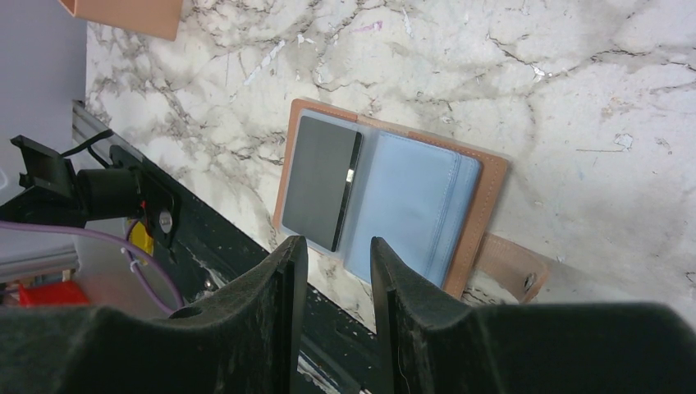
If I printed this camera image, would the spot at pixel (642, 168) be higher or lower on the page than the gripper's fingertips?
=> higher
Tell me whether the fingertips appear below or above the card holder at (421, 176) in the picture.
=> below
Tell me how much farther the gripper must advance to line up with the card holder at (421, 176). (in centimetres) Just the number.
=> 5.7
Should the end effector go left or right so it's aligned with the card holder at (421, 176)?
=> right
